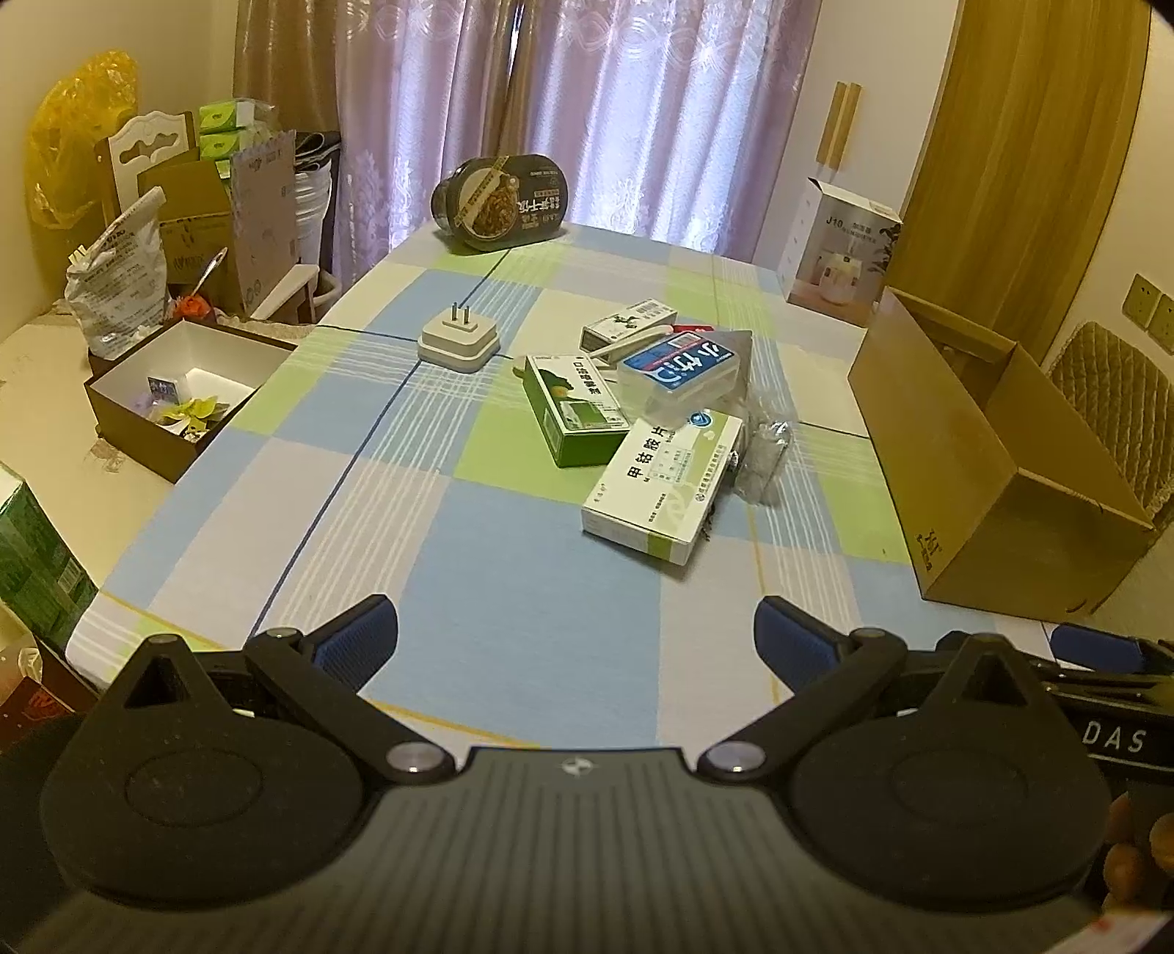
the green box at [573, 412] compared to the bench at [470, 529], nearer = bench
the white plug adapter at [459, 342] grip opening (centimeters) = 6.9
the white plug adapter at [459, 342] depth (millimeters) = 452
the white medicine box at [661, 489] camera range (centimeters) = 34.6
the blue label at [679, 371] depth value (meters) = 0.374
